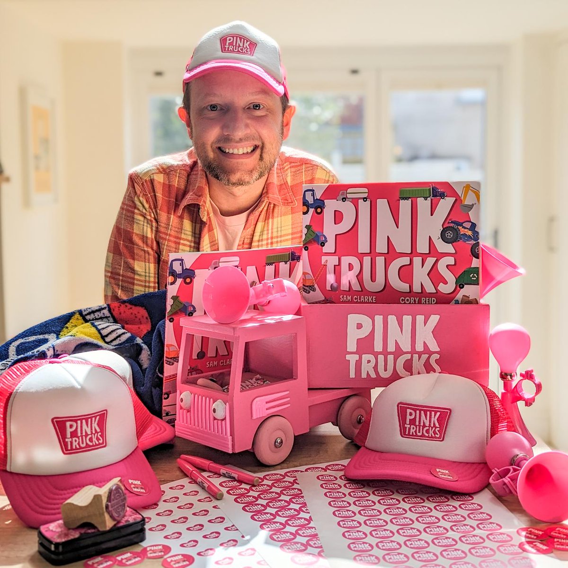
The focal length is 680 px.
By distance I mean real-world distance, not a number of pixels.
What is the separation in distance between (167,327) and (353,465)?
0.36 m

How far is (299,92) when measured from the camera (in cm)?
455

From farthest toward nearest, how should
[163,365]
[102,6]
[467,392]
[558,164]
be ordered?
[558,164], [102,6], [163,365], [467,392]

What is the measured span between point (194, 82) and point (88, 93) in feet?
11.1

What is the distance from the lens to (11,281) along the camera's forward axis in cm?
348

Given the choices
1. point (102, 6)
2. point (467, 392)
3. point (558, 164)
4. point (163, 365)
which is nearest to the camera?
point (467, 392)

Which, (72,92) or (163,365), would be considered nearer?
(163,365)

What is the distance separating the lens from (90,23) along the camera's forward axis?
3779 millimetres

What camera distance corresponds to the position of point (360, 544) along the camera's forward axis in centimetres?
77

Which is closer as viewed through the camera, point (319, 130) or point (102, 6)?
point (102, 6)

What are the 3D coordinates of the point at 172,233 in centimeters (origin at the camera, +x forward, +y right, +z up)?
(133, -22, 10)

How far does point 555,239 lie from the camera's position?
4074mm

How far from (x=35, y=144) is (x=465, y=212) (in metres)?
3.23

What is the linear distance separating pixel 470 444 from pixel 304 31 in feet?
11.5

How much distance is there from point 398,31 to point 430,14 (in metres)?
0.44

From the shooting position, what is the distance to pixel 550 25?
393 centimetres

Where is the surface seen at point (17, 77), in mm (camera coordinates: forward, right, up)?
(3572, -1408, 1093)

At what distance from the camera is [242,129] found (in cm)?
120

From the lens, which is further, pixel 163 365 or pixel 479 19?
pixel 479 19

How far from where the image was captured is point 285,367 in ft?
3.53

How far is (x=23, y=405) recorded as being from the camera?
0.81 meters

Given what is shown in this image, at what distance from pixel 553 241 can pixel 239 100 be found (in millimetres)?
3401

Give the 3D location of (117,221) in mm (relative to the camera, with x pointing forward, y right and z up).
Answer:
(1330, -329, 123)
